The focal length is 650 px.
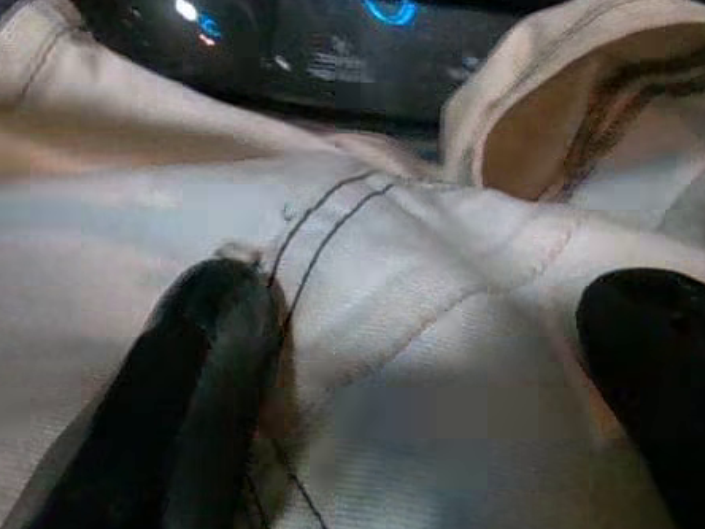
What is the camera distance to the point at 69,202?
115 millimetres

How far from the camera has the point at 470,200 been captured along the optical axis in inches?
4.41

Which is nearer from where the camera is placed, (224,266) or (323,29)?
(224,266)

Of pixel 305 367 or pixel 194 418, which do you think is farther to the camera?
pixel 305 367

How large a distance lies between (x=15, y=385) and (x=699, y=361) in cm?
8.8

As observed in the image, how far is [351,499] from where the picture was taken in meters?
0.079

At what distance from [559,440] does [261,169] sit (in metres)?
0.070

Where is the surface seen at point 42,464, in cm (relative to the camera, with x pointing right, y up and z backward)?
(-3.1, -2.0, -6.6)

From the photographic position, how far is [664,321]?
8.2 cm

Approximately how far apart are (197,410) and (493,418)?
0.040 meters

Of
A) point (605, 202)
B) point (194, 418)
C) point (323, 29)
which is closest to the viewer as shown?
point (194, 418)

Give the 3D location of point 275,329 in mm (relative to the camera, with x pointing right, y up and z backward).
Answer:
(-12, -10, -99)

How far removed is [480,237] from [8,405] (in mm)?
73

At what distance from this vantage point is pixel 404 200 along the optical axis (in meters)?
0.113

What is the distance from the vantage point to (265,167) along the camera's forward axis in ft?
0.394

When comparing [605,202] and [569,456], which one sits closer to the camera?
[569,456]

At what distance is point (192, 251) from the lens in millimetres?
113

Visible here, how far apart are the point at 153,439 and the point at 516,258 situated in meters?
0.065

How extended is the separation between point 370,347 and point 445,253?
0.067 feet

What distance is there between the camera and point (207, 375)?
7.2 cm

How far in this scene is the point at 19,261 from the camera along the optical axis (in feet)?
0.357

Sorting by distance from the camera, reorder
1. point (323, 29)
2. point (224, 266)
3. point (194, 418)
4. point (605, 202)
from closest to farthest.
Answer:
point (194, 418), point (224, 266), point (605, 202), point (323, 29)

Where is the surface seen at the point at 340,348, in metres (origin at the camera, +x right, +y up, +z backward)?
(-0.002, -0.013, -0.098)
